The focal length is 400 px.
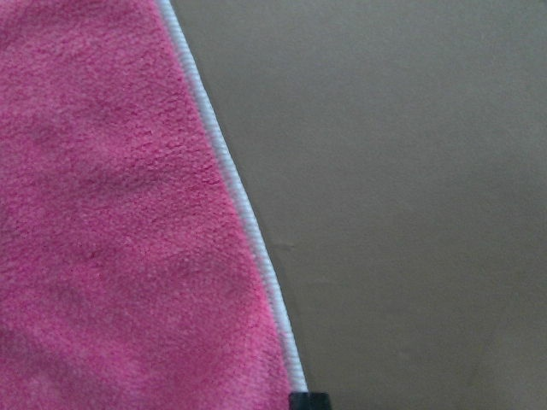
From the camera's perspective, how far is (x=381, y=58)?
0.159m

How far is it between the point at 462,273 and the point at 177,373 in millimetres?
122

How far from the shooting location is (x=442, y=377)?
0.153 meters

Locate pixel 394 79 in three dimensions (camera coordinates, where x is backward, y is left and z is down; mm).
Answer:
(-158, -48, -50)

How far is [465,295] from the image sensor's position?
0.499 feet

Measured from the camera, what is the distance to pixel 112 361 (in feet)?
0.555

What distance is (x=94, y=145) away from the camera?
17.3cm

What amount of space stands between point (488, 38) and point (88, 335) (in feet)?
0.673

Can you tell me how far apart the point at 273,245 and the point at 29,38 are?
0.146m

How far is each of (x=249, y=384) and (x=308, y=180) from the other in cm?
8.7

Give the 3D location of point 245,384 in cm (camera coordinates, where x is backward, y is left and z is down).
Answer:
(-16.1, 1.2, 7.4)

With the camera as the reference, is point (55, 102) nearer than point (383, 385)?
No

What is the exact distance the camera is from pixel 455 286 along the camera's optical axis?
15.3cm

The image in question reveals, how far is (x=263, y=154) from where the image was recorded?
165mm

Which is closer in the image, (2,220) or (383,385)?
(383,385)

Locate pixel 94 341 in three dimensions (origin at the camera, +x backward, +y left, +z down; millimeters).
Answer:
(-171, 78, 60)

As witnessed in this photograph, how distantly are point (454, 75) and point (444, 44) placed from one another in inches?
0.51

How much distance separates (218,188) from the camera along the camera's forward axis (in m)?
0.165

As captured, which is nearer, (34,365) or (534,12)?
(534,12)

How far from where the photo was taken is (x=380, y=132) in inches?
6.23

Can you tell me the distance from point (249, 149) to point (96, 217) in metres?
0.073
